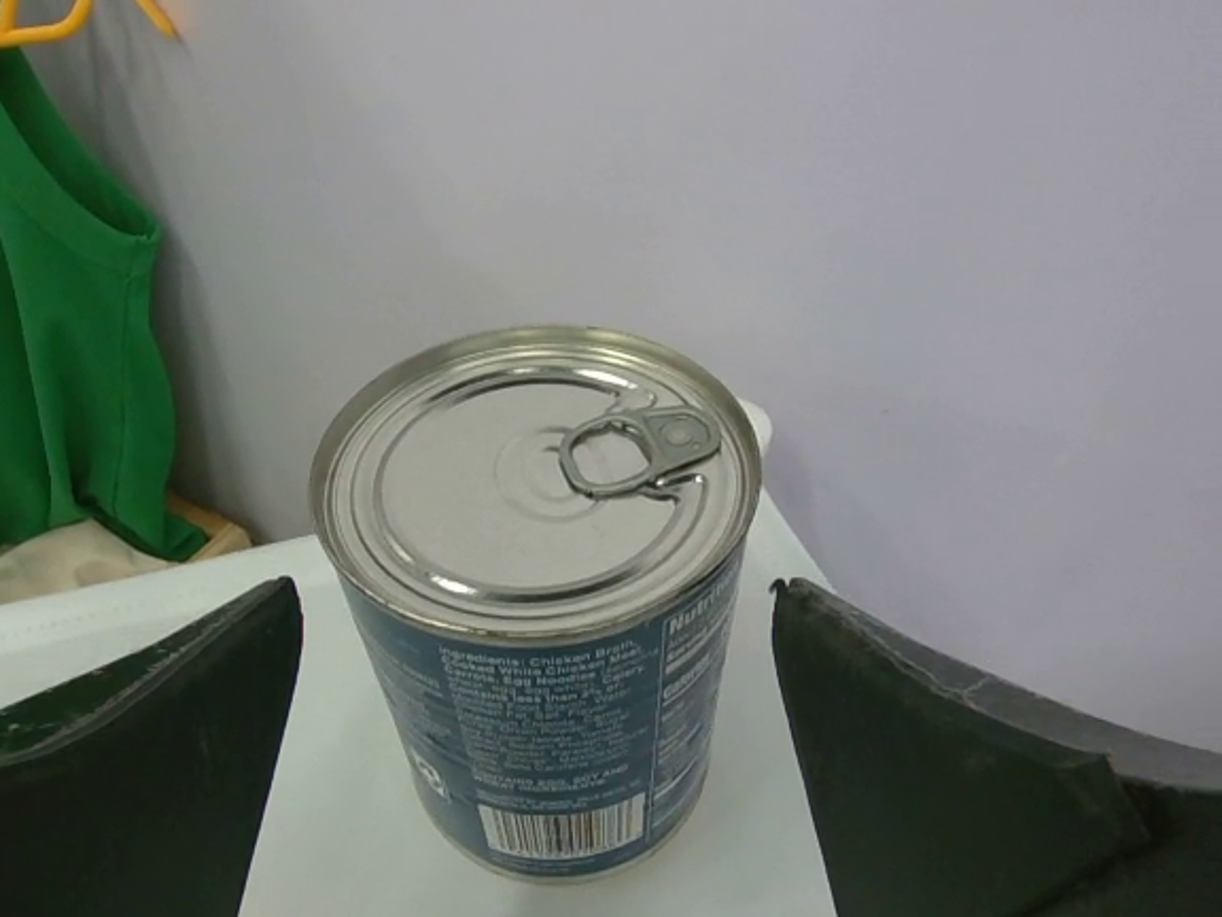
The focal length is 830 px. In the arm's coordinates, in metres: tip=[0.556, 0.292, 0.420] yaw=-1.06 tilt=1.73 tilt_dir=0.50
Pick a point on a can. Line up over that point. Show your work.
Can: at (535, 493)
Going straight down, the gripper lands at: (533, 605)
Error right in the picture ≈ 0.001 m
Error up in the picture ≈ 0.018 m
Picture right, in the arm's axes = (cos(yaw), sin(yaw)) = (cos(-1.06), sin(-1.06)) = (0.489, -0.872)
Picture up, in the arm's axes = (-sin(yaw), cos(yaw)) = (0.872, 0.489)
Move = error right × picture right + error up × picture up = 0.001 × (0.489, -0.872) + 0.018 × (0.872, 0.489) = (0.016, 0.008) m
Goal = tip + move = (0.556, 0.292) + (0.016, 0.008) = (0.572, 0.300) m
Distance to move = √(0.016² + 0.008²) = 0.018 m
Already lined up (within 0.02 m)? 0.018 < 0.02, so yes
